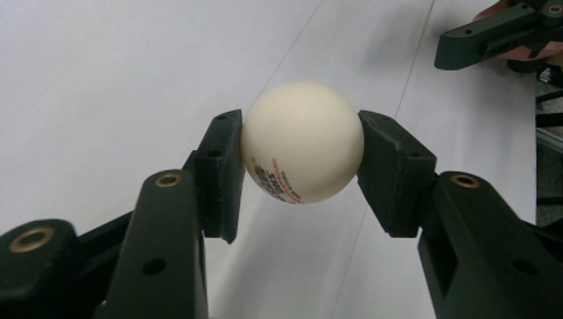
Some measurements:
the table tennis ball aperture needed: 3.5 centimetres
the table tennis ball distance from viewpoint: 7.2 centimetres
